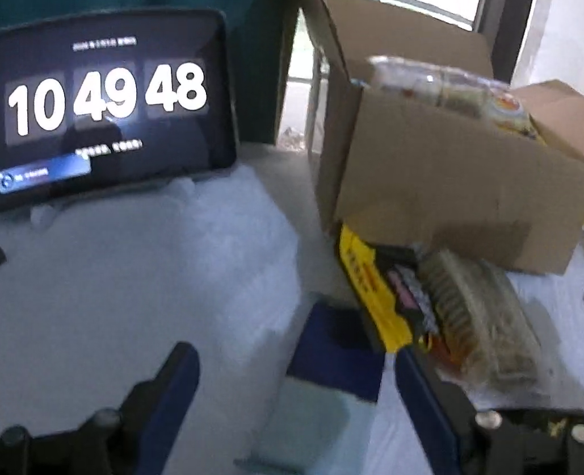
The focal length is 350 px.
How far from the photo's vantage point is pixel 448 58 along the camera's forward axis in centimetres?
41.3

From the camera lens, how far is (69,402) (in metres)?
0.14

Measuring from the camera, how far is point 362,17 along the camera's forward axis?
40.0cm

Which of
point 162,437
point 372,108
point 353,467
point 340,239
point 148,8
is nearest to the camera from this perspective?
point 162,437

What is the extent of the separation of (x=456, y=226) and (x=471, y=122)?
0.08 m

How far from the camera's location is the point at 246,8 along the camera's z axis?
304mm

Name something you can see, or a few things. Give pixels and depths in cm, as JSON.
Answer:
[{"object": "tablet", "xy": [109, 111], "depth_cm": 26.4}, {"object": "white cloth", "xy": [70, 326], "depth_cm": 17.8}, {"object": "cardboard box", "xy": [456, 196], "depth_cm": 23.3}]

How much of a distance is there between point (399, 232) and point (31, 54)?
0.35 m

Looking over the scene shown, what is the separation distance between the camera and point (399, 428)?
0.16 meters

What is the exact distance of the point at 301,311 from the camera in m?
0.22

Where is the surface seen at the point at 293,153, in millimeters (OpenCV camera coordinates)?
(1, -103, 419)

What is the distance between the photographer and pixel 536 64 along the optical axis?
5.384 feet

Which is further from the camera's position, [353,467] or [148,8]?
[148,8]

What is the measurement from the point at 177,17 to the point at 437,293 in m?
0.33

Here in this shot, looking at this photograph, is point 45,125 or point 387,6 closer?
point 45,125

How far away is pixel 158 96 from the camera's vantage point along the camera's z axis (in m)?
0.28

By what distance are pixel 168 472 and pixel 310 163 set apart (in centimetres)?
34.5

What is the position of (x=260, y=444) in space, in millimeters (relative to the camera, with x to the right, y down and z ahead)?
(-14, 91, 135)
